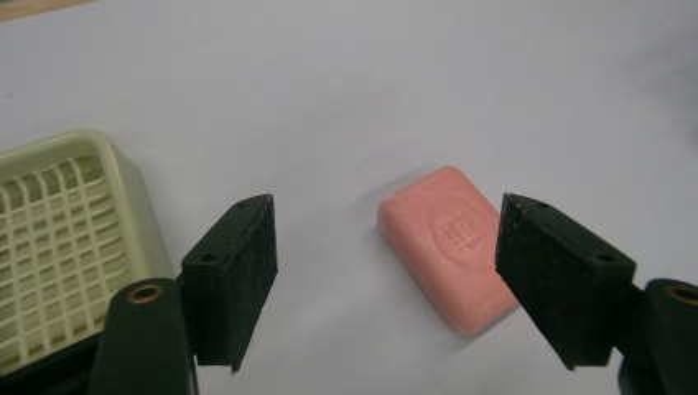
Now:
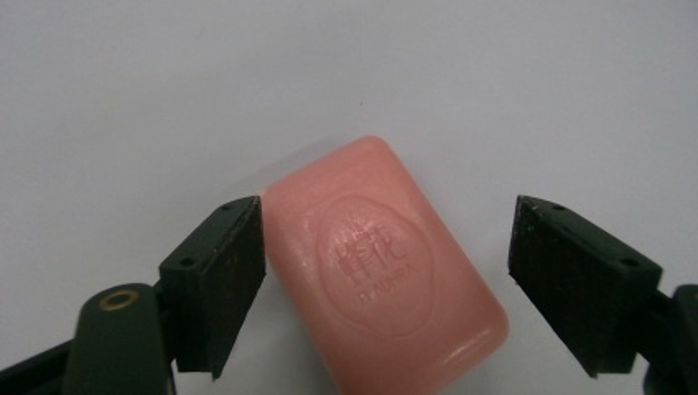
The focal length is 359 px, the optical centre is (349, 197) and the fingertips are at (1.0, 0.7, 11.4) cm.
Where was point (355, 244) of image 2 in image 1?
[452, 222]
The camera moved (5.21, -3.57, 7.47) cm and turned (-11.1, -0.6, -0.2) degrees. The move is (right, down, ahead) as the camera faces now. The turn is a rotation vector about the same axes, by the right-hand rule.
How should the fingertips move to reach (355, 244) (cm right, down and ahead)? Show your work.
In image 1: (452, 222)
Lens distortion: small
Corrected for the turn = (452, 222) rotated by (11.1, 0.6, 0.2) degrees = (457, 153)
Shift in x = 457 - 355 = 102 px
Pixels from centre = 457 - 349 = 108 px
Depth = (focal length * move right - pixels from centre * move ahead) / shift = (359 * 5.21 - 108 * 7.47) / 102 = (1870.39 - 806.76) / 102 = 1063.63 / 102 = 10.4 cm
Right of the camera = (x - centre x) * depth / focal length = (355 - 349) * 10.4 / 359 = 0.2 cm
Down from the camera = (y - centre y) * depth / focal length = (244 - 197) * 10.4 / 359 = 1.4 cm
Offset = (right, down, depth) - fingertips = (0.2, 1.4, 10.4) - (1.0, 0.7, 11.4) = (-0.8, 0.7, -1.0) cm
Would closing now pinch that exact spot? yes
